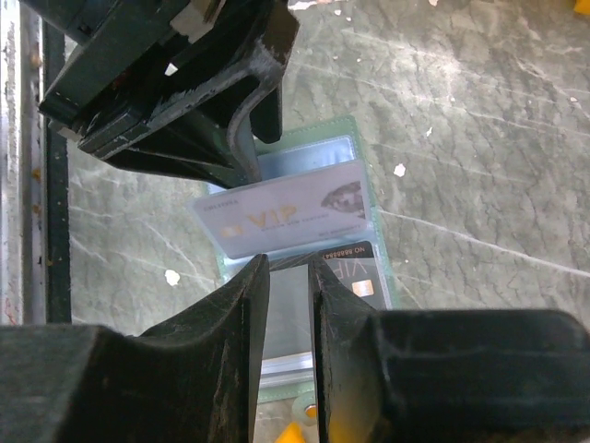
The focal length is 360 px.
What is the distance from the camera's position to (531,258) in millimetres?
211

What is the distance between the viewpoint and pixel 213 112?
12.8 centimetres

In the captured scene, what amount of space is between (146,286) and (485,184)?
22.3 cm

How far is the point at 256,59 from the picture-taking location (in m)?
0.089

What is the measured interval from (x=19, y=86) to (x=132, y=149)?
19.3 cm

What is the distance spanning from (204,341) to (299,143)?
18.0cm

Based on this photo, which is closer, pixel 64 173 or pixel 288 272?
pixel 288 272

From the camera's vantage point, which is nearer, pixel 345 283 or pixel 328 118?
pixel 345 283

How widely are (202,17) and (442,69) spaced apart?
0.189 metres

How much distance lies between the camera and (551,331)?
33mm

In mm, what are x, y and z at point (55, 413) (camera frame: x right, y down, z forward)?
(-20, 16, 30)

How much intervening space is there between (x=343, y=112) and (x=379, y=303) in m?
0.119

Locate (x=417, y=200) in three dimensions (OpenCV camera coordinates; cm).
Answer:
(7.0, -1.1, 22.0)

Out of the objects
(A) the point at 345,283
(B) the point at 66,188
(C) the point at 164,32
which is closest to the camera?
(C) the point at 164,32

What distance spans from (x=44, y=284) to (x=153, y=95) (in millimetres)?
221

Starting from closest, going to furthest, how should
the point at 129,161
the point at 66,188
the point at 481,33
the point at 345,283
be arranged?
1. the point at 129,161
2. the point at 345,283
3. the point at 481,33
4. the point at 66,188

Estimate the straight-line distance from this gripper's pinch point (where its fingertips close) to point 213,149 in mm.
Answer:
57

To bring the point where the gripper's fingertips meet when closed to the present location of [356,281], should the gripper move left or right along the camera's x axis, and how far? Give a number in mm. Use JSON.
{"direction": "right", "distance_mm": 33}

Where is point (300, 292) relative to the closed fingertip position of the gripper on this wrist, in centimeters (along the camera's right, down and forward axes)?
(0.3, 2.4, 5.5)

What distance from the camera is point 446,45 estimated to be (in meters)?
0.225

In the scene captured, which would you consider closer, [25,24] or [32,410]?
[32,410]

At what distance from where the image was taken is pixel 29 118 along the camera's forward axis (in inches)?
10.18

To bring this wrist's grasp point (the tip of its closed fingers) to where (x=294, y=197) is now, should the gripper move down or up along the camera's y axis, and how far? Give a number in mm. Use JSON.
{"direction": "up", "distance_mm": 28}

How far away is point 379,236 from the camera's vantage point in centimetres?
21.8

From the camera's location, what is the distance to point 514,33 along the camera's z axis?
221mm

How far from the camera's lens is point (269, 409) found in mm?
222

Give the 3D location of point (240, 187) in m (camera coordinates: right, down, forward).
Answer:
(-0.030, -0.015, 0.177)
